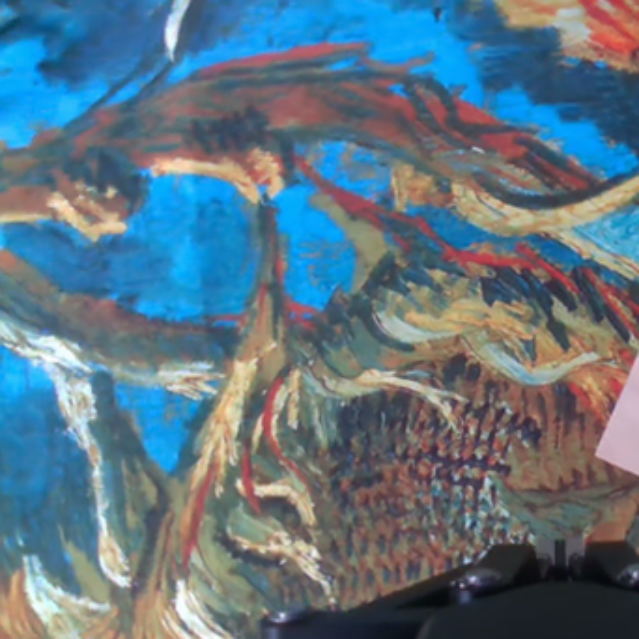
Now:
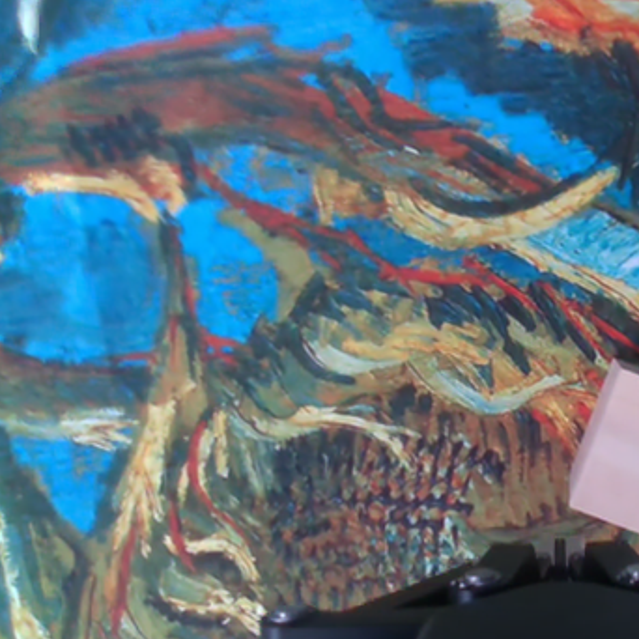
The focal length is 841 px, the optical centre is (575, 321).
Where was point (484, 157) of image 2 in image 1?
[540, 157]
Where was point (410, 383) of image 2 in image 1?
[461, 353]
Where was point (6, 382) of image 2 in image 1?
[116, 334]
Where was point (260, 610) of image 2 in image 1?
[314, 553]
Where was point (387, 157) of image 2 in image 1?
[456, 155]
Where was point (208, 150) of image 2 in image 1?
[306, 144]
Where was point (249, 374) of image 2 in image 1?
[323, 338]
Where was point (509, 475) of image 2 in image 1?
[545, 441]
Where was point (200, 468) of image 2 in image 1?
[274, 419]
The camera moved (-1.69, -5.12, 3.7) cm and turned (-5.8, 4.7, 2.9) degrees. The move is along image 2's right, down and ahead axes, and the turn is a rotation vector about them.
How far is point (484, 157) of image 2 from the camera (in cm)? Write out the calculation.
Same point in image 1: (540, 157)
Lens distortion: small
With the camera's turn undone = (540, 157) rotated by (5.8, -4.7, -2.9) degrees = (458, 69)
Shift in y = 69 - 157 = -88 px
Pixels from centre = 69 - 321 = -252 px
Depth = (focal length * move down - pixels from centre * move ahead) / shift = (841 * (-5.12) - (-252) * 3.7) / (-88) = (-4305.92 - (-932.4)) / (-88) = -3373.52 / (-88) = 38.3 cm
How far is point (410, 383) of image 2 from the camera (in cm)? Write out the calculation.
Same point in image 1: (461, 353)
Lens distortion: small
With the camera's turn undone = (461, 353) rotated by (5.8, -4.7, -2.9) degrees = (389, 275)
Shift in y = 275 - 383 = -108 px
Pixels from centre = 275 - 321 = -46 px
Depth = (focal length * move down - pixels from centre * move ahead) / shift = (841 * (-5.12) - (-46) * 3.7) / (-108) = (-4305.92 - (-170.2)) / (-108) = -4135.72 / (-108) = 38.3 cm
